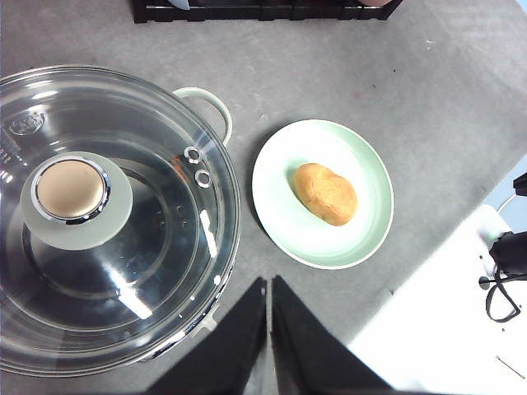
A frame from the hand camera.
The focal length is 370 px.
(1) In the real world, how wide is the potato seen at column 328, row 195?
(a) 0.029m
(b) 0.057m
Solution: (b) 0.057m
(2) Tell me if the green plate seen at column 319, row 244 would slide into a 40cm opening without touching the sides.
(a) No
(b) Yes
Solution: (b) Yes
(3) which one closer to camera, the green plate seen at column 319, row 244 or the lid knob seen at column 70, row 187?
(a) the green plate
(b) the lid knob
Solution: (b) the lid knob
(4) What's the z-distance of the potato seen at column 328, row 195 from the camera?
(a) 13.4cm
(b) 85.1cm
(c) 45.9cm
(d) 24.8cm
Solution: (c) 45.9cm
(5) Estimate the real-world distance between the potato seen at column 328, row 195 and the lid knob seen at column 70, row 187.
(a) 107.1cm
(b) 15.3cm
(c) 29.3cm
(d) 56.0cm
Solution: (c) 29.3cm
